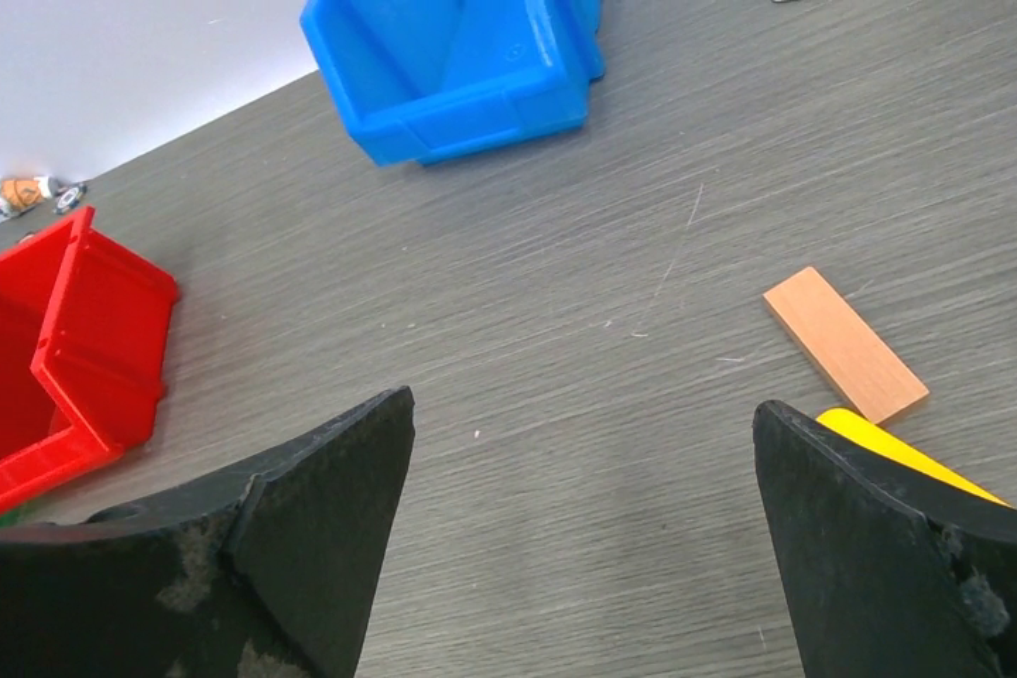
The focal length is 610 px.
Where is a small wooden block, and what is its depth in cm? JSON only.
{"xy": [856, 360], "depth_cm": 24.4}
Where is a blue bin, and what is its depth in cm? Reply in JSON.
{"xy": [499, 91], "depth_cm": 34.9}
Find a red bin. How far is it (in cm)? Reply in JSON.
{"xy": [84, 300], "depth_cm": 38.8}
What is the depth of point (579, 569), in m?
0.260
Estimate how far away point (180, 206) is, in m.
0.538
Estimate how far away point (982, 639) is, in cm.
6.4
